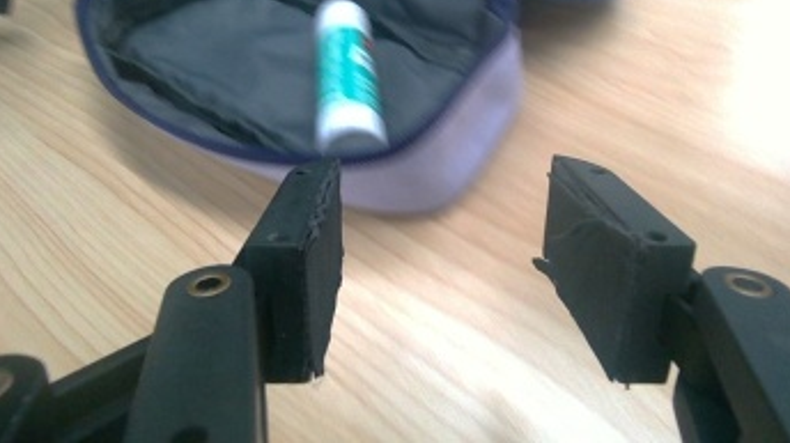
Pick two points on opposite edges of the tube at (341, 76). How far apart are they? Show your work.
Actual size ~ 2.4 cm
Opposite edges: (318, 76), (377, 76)
Size in the image = 377 - 318 = 59 px
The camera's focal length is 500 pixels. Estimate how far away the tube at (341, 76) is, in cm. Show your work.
Depth = focal length * actual size / size in the image = 500 * 2.4 / 59 = 20.3 cm
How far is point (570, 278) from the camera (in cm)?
9.2
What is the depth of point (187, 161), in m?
0.22
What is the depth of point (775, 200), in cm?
18.1
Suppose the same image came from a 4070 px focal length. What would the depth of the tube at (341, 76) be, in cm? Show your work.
Depth = focal length * actual size / size in the image = 4070 * 2.4 / 59 = 165.6 cm
